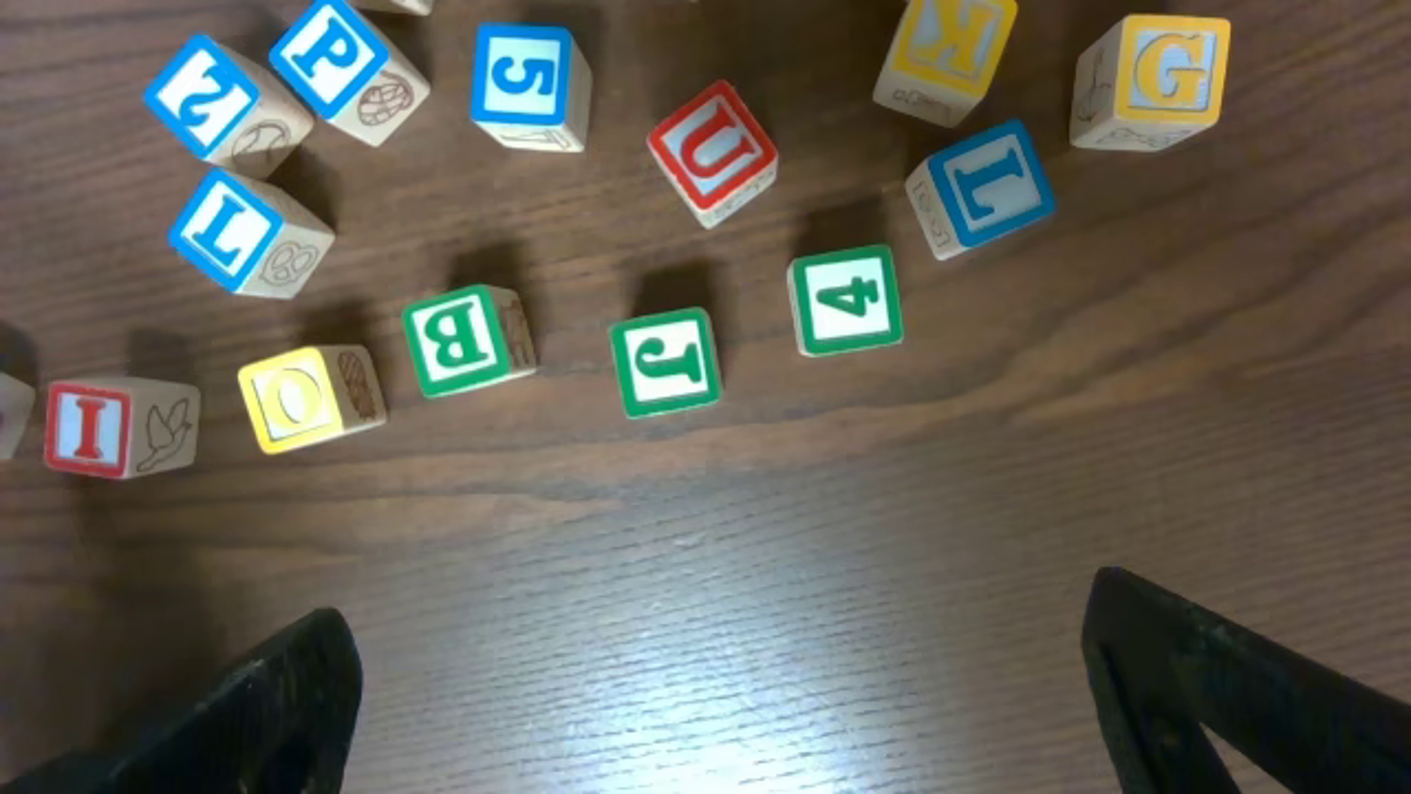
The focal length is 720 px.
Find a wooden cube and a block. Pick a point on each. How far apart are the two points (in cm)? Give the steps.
Wooden cube: at (124, 420), depth ~ 23.4 cm
Block: at (713, 146), depth ~ 21.5 cm
Difference across the image ~ 21.1 cm
Depth difference = 23.4 - 21.5 = 1.9 cm
Straight-line distance = sqrt(difference across the image**2 + depth difference**2) = sqrt(21.1**2 + 1.9**2) = 21.2 cm
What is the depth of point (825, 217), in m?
0.24
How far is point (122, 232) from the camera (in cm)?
26.2
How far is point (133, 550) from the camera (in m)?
0.27
